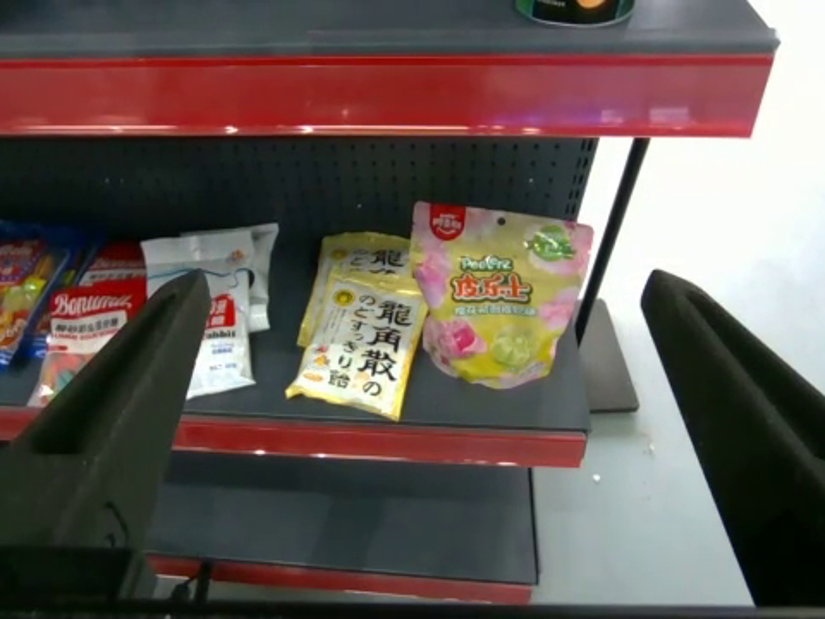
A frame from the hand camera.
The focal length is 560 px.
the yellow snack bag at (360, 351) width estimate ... 11.7 centimeters
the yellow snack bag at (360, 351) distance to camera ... 64.6 centimeters
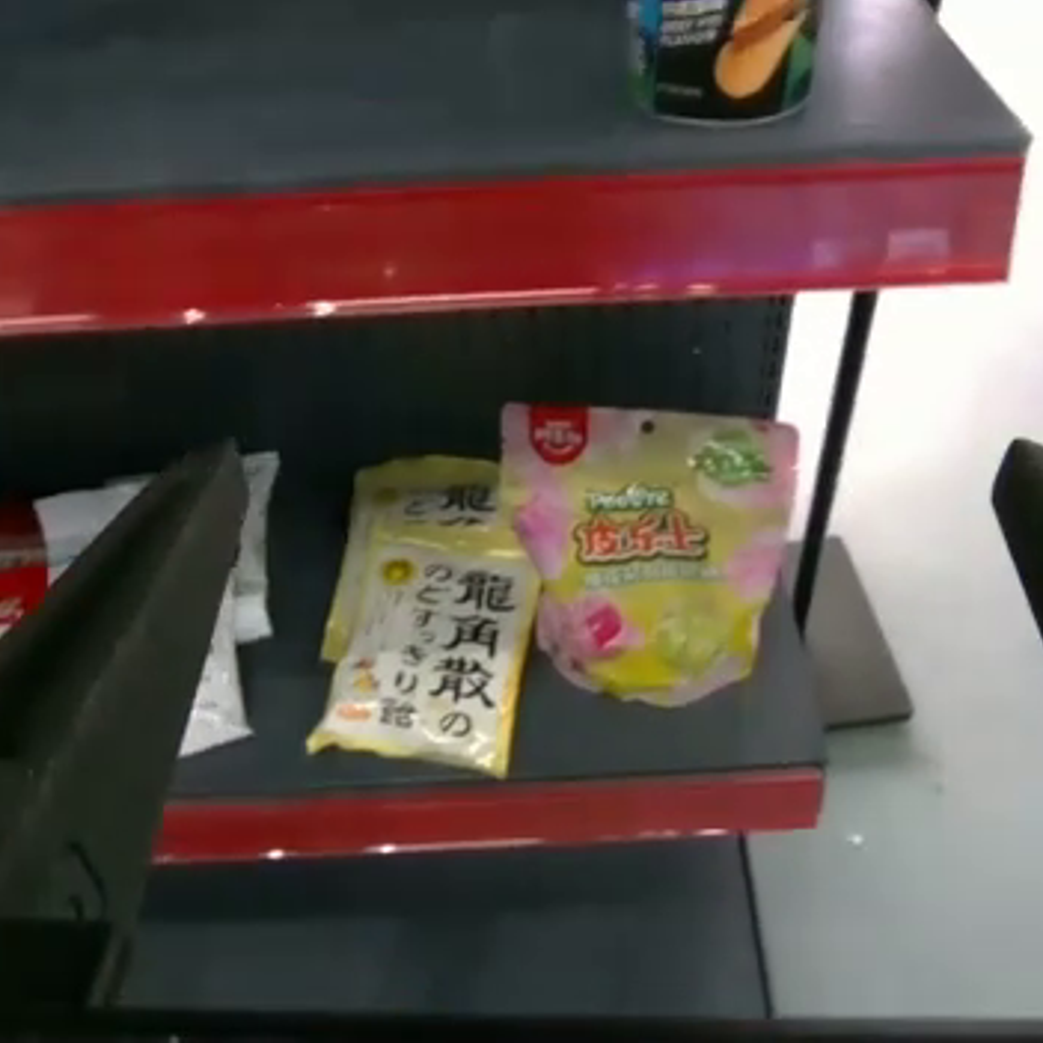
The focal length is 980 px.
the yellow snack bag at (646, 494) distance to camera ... 56.6 centimeters
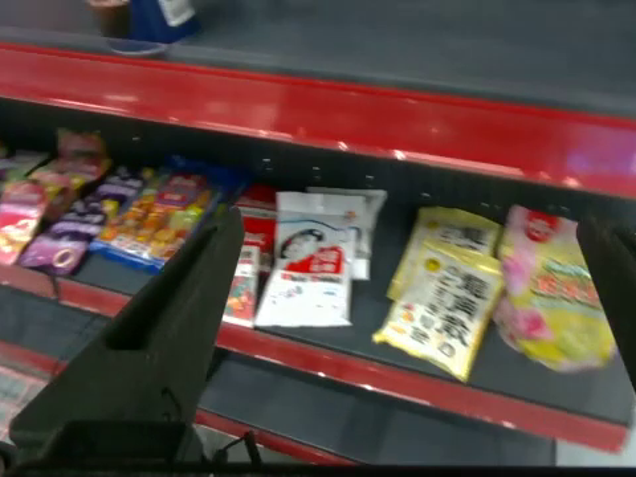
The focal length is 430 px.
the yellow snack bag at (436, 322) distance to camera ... 58.9 centimeters
